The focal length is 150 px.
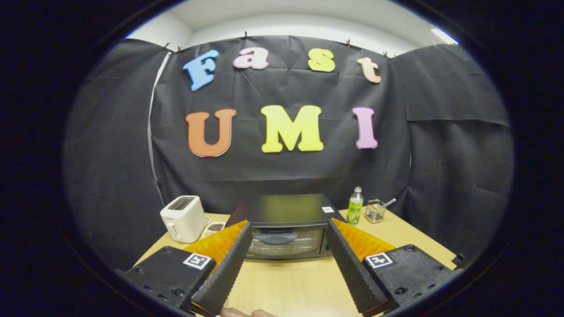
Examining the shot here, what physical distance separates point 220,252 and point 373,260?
10.1cm

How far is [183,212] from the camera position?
425 millimetres

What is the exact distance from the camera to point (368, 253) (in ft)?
0.229

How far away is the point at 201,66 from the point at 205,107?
1.502 ft

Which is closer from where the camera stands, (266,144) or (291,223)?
(291,223)

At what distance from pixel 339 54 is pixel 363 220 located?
4.425ft

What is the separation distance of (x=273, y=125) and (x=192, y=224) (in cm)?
73.7

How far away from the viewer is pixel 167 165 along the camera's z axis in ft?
2.662

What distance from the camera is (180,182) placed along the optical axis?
0.827 metres

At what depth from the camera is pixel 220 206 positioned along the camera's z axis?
2.771ft

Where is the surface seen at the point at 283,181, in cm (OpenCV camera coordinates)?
(0.8, 15.5, 87.5)

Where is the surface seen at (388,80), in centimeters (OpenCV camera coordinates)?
(85.5, -75.7, 84.7)

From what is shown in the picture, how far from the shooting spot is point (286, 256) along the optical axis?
371mm

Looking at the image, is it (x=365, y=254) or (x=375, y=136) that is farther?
(x=375, y=136)

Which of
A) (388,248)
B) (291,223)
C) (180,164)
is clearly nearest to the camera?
(388,248)

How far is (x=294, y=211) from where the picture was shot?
42.9 centimetres

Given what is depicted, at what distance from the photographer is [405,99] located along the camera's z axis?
839 millimetres
